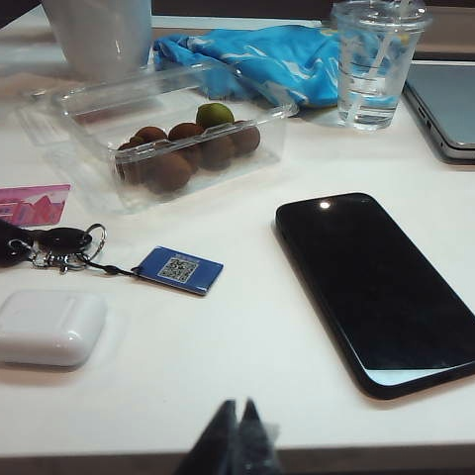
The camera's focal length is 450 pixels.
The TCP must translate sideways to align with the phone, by 0.070 m right.
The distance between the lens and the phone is 0.273 m.
